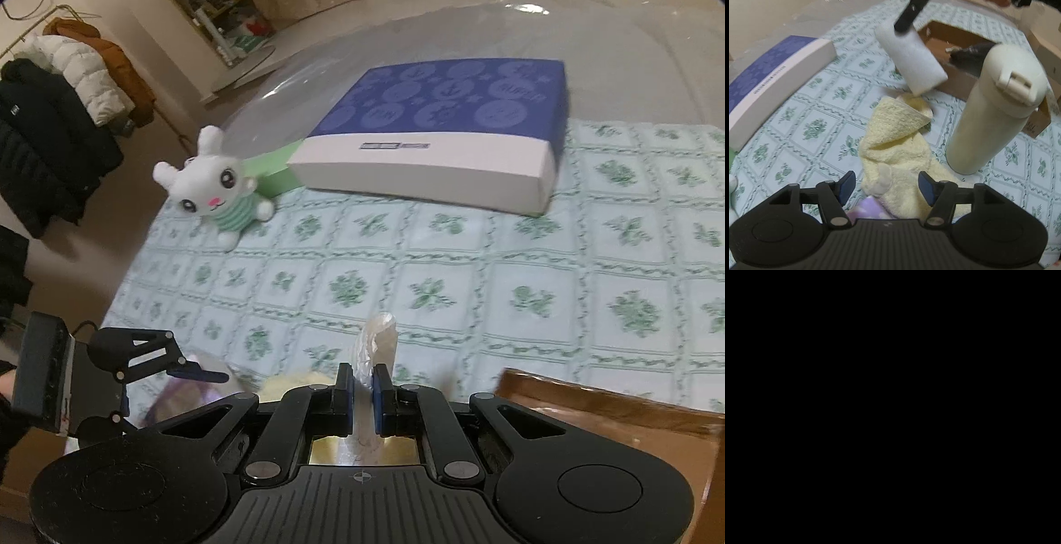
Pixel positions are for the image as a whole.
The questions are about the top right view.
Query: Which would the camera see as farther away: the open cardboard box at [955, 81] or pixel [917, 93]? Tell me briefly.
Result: Probably the open cardboard box at [955, 81].
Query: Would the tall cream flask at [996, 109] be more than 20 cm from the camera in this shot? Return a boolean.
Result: false
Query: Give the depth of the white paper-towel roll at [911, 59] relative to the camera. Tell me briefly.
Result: 19.2 cm.
